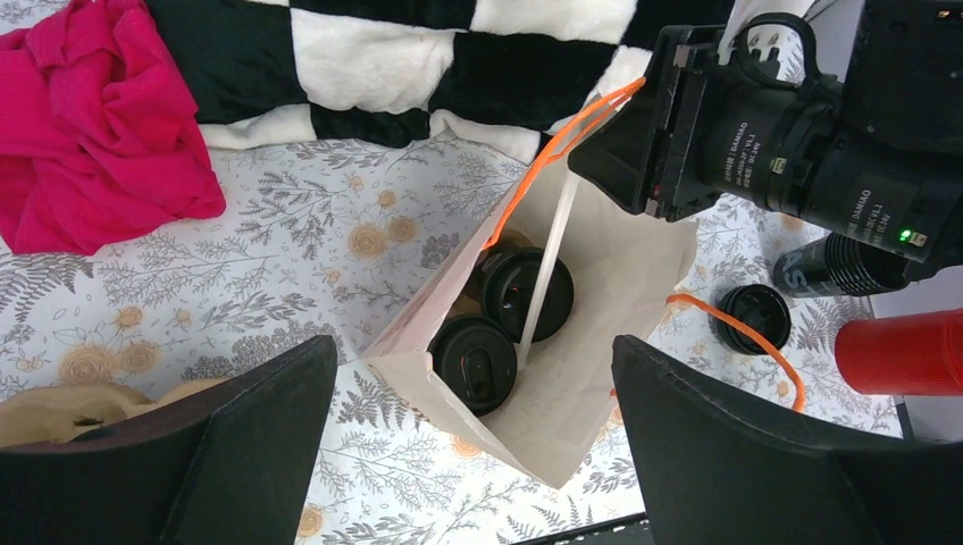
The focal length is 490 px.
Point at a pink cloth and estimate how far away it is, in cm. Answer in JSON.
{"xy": [105, 161], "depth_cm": 40.4}
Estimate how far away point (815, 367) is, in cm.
67.6
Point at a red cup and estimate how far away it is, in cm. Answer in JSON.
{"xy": [897, 352], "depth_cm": 61.7}
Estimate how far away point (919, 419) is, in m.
0.74
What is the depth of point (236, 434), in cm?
8.8
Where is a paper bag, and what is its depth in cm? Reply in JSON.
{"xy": [627, 254], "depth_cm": 41.1}
